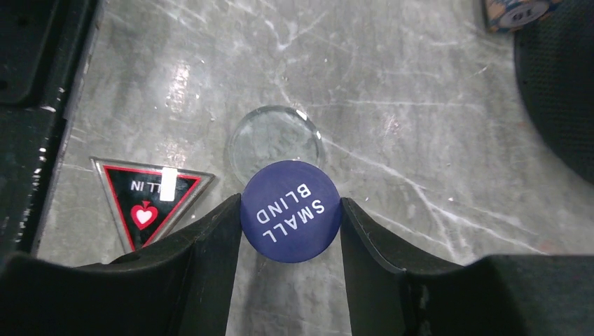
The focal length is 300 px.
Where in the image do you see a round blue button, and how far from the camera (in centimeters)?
(291, 220), 13.5 centimeters

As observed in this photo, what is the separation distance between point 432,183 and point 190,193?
0.507 ft

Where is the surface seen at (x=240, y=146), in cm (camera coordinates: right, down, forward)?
(-3.8, -1.2, 18.8)

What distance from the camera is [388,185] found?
0.198 meters

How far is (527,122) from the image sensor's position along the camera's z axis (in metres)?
0.218

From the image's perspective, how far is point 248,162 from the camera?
0.187 metres

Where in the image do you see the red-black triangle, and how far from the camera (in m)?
(147, 206), 0.175 m

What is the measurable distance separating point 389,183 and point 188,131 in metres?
0.132

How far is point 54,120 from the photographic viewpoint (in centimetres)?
18.1

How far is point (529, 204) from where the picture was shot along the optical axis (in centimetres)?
20.7

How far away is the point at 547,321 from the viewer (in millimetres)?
29

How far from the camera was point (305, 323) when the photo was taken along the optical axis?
178mm

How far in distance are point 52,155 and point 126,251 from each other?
0.074 meters

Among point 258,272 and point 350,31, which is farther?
point 350,31

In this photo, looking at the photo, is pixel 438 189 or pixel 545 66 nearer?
pixel 438 189

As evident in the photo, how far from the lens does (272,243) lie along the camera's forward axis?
132 millimetres

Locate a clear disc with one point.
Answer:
[275, 143]

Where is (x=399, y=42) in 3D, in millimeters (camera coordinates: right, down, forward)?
(70, -89, 217)

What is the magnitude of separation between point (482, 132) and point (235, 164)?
0.561 feet
